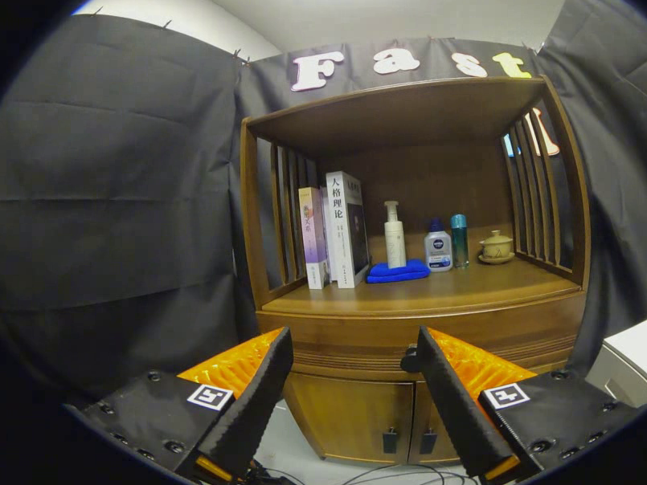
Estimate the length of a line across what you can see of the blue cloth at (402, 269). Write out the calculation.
Actual size ≈ 12.6 cm
Endpoints: (368, 274), (426, 267)
Apparent size = √((426 − 368)² + (274 − 267)²) = 58 px
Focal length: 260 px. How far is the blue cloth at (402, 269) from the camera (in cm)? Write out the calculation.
Depth = focal length × actual size ÷ apparent size = 260 × 12.6 ÷ 58 = 56.5 cm
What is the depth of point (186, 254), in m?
0.75
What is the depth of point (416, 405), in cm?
34.3
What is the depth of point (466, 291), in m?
0.41
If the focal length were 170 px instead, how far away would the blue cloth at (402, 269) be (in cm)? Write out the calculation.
Depth = focal length × actual size ÷ apparent size = 170 × 12.6 ÷ 58 = 36.9 cm
